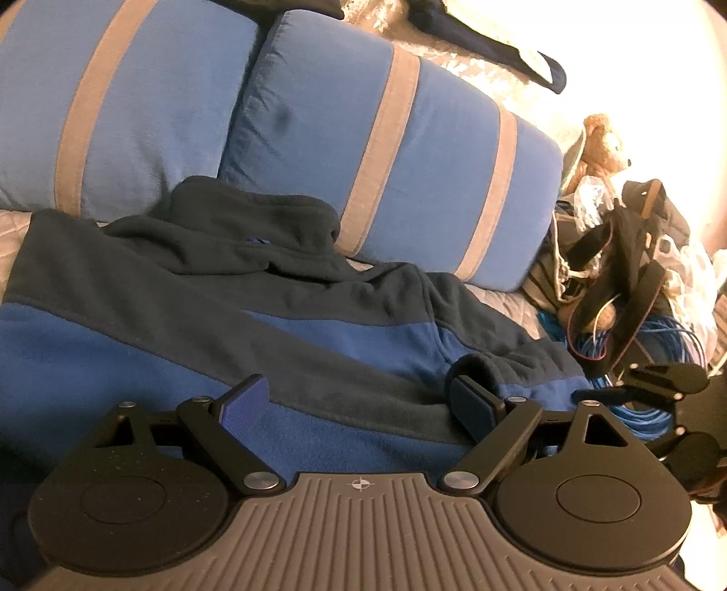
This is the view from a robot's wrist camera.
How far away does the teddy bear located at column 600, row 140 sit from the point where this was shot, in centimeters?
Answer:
69.4
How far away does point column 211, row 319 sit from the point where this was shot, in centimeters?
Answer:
24.7
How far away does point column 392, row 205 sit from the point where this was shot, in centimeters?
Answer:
44.0
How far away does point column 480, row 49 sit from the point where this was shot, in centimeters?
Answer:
44.0
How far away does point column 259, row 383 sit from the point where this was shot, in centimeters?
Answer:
12.5
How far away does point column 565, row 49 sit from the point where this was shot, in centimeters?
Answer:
52.7
